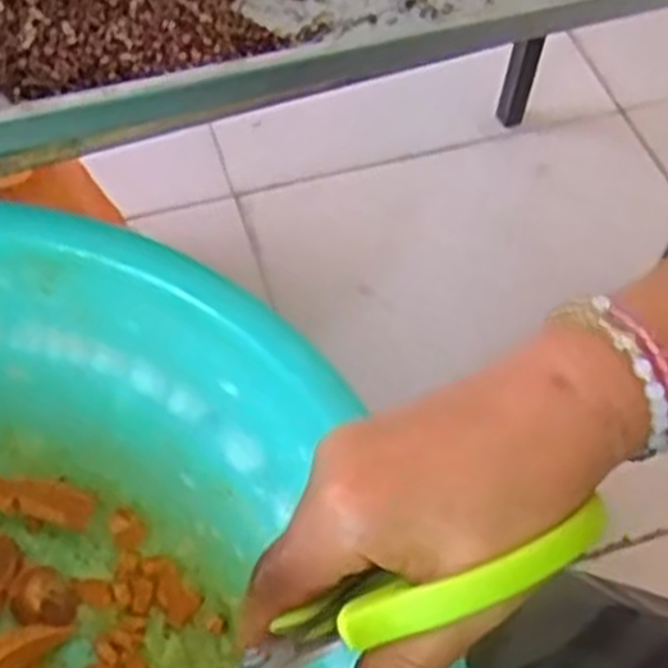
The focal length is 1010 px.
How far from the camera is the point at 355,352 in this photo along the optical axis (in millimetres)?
1335

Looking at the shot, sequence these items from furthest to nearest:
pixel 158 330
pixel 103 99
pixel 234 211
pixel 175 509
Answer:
pixel 234 211
pixel 175 509
pixel 158 330
pixel 103 99

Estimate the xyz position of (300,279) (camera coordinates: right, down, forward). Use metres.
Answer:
(-0.045, -0.073, 1.338)

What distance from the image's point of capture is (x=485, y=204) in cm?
140.3

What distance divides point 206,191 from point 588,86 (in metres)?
0.606

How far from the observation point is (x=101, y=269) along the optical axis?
19.42 inches

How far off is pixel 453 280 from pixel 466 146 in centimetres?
22.9

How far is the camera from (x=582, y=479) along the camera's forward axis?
0.330 meters

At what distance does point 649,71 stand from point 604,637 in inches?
46.19

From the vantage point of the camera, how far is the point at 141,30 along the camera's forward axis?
1.636 feet

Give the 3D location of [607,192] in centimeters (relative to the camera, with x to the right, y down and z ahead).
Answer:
(40.5, -21.0, 148.9)

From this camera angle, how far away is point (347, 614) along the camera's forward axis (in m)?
0.319

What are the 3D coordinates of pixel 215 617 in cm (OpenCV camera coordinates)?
(-6.3, 14.9, 56.3)

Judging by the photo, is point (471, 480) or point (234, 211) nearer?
point (471, 480)

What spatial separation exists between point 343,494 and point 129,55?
0.914 feet

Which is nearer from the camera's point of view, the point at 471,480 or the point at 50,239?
the point at 471,480

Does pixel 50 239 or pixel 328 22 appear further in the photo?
pixel 328 22

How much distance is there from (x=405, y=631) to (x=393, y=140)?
1242 mm

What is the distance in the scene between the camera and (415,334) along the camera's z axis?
132.9 centimetres

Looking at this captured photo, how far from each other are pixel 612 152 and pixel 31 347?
3.867 feet

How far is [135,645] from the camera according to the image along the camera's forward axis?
0.551m

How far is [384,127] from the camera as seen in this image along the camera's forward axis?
1476 mm

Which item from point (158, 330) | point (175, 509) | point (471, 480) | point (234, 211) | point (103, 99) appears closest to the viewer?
point (471, 480)
